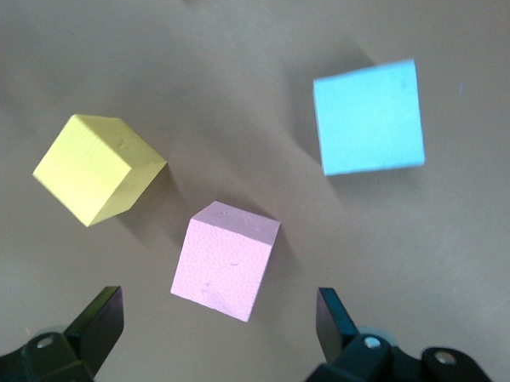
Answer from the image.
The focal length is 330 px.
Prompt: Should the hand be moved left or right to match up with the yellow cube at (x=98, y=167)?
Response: Left.

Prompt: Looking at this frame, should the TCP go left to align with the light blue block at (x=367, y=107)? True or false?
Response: False.

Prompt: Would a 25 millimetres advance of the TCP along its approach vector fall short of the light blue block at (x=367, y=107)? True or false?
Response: True.

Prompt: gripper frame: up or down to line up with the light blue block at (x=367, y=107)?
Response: Up.

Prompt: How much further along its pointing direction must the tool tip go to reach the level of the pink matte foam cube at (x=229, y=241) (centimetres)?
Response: 6.6 centimetres.

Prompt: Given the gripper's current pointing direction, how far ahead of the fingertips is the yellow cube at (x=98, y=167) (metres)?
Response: 0.082 metres.

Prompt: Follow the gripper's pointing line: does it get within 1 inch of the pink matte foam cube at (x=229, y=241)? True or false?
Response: True.

